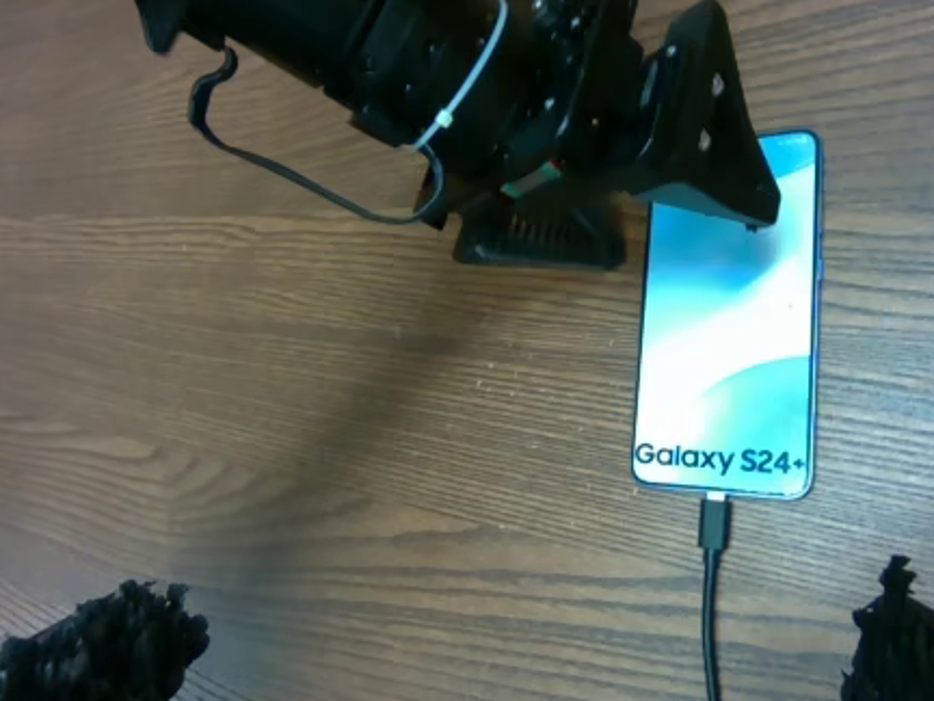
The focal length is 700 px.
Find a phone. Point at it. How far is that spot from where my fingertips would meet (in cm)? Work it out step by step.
Where the fingertips would meet: at (524, 627), depth ~ 9.5 cm
Phone: at (731, 286), depth ~ 30.4 cm
Ahead = object depth - fingertip depth = 30.4 - 9.5 = 20.9 cm
Right of the fingertips ~ 9.0 cm
Down from the fingertips ~ -7.1 cm
Total distance = sqrt(ahead**2 + right**2 + down**2) = sqrt(20.9**2 + 9.0**2 + (-7.1)**2) = 23.8 cm
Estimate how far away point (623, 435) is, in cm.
32.1
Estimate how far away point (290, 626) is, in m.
0.385
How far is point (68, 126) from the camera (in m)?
0.606
